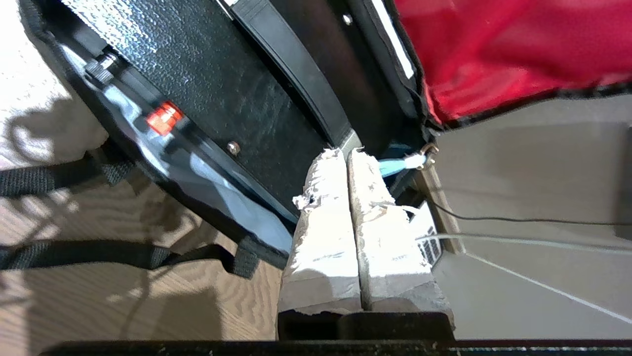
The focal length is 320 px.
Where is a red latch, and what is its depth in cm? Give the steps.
Pixel: (166, 117)
Edges: (153, 130), (176, 107)
Size in pixels = √((176 - 153)² + (130 - 107)²) = 33 px
True size ≈ 2.3 cm
Distance from the camera = focal length × true size / size in pixels = 320 × 2.3 / 33 = 22.3 cm
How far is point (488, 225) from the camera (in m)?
0.56
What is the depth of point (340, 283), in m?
0.08
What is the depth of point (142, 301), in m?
0.35
